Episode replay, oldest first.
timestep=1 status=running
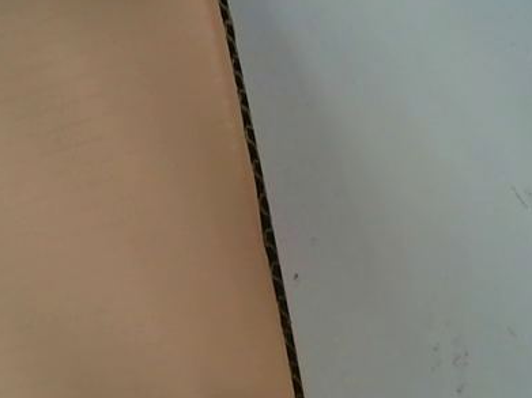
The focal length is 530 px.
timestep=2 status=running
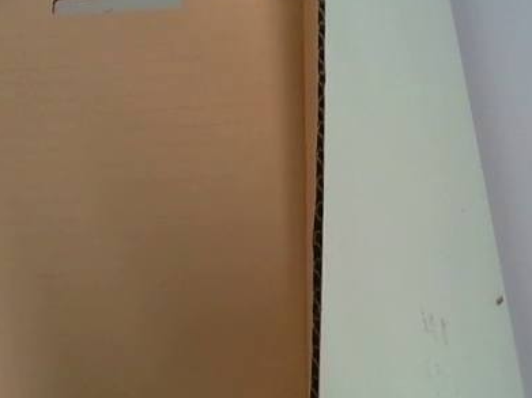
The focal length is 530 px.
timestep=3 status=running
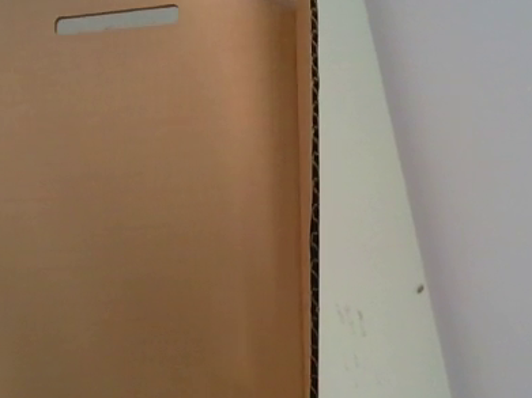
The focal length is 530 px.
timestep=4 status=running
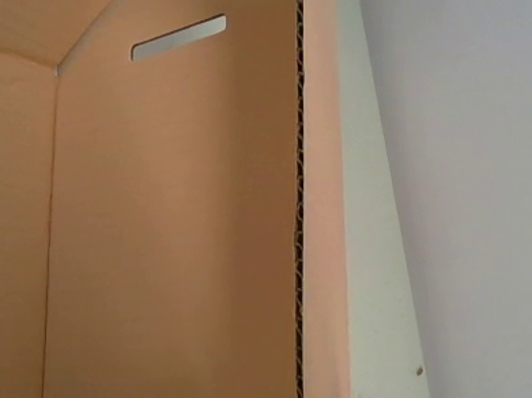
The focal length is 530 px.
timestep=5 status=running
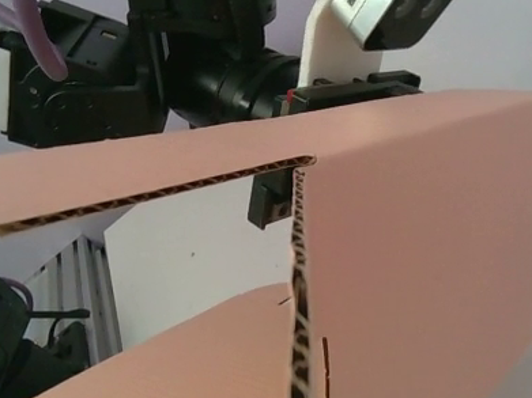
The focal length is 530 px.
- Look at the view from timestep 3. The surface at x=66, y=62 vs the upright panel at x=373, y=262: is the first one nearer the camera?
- Yes.
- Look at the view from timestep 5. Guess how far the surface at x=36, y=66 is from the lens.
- 25.2 cm.
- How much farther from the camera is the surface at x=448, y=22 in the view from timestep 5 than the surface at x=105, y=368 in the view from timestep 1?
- 43.8 cm.
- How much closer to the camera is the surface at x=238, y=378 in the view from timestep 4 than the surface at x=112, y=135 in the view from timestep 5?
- 11.5 cm.
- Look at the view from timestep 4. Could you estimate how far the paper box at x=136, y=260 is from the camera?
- 17.1 cm.
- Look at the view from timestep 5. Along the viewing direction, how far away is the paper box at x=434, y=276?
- 16.8 cm.
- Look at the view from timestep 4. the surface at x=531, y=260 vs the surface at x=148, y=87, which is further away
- The surface at x=531, y=260.
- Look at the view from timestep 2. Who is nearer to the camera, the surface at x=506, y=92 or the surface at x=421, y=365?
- The surface at x=421, y=365.
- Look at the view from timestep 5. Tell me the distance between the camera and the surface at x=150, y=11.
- 24.1 cm.
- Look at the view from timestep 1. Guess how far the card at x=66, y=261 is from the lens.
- 15.2 cm.
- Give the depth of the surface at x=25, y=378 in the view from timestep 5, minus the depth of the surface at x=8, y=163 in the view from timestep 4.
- 27.5 cm.
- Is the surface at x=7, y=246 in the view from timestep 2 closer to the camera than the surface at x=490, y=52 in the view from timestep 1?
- Yes.
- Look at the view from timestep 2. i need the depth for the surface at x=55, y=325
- 16.2 cm.
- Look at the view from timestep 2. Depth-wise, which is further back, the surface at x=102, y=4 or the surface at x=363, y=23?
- The surface at x=363, y=23.
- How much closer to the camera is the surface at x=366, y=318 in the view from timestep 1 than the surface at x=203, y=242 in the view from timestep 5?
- 32.5 cm.
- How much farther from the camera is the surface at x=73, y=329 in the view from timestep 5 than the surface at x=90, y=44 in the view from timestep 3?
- 37.1 cm.
